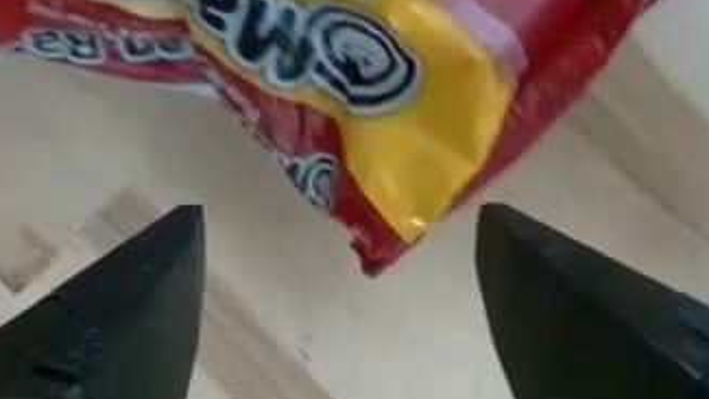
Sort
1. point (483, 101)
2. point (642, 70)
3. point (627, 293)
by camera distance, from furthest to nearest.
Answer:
point (642, 70) > point (483, 101) > point (627, 293)

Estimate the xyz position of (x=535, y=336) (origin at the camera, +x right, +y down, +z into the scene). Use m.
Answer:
(0.023, 0.017, 0.094)

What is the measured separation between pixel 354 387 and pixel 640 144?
80 millimetres

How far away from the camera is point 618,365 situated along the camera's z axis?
77mm

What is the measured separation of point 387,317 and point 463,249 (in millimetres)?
23

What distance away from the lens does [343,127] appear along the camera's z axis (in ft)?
0.381

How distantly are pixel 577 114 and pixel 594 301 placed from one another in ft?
0.250

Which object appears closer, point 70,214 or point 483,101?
point 483,101

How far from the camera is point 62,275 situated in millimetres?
167

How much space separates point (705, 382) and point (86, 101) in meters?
0.135

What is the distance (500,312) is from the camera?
0.104 meters

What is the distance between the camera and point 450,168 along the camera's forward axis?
11.4cm

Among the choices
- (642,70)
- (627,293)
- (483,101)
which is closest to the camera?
(627,293)

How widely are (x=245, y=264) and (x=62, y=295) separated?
0.290 feet

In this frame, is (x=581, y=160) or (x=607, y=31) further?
(x=581, y=160)

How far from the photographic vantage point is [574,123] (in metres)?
0.148

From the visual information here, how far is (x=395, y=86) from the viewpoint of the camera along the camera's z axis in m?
0.110

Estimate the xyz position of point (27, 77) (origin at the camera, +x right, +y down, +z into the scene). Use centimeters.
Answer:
(-7.6, -2.8, 15.8)

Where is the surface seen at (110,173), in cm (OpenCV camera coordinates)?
(-5.6, -0.6, 16.1)

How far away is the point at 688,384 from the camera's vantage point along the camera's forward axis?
67 mm

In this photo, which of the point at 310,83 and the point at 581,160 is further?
the point at 581,160

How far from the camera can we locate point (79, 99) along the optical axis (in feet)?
0.518
